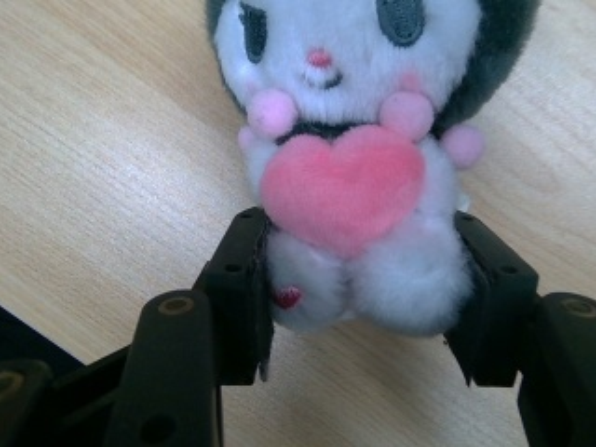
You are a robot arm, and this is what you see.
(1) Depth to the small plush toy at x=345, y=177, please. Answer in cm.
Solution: Around 7.4 centimetres.
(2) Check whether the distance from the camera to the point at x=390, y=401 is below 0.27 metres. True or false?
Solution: True.
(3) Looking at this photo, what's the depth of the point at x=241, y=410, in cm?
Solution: Around 13.6 centimetres.
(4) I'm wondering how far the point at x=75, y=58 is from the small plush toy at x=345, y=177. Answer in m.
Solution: Around 0.108 metres.
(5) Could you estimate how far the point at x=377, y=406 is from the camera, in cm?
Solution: Around 13.0 centimetres.
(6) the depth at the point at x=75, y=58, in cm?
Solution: Around 13.2 centimetres.
